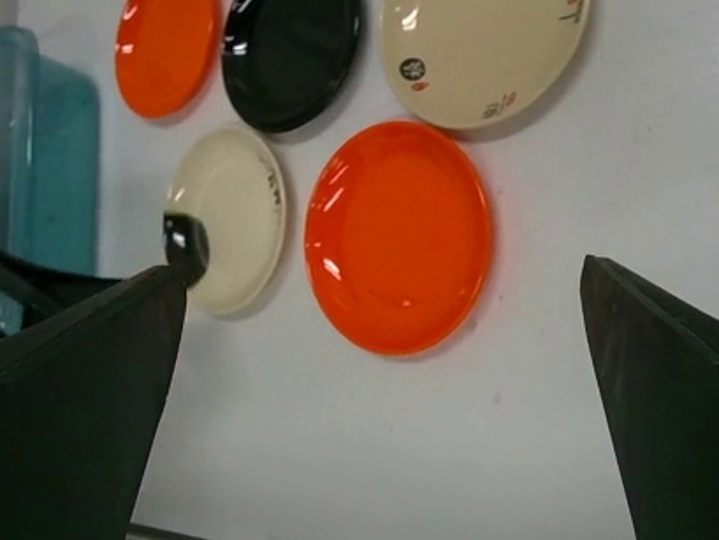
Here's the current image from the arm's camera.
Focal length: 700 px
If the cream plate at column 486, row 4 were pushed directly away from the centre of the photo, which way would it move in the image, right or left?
right
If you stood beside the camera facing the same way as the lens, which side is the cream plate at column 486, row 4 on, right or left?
right
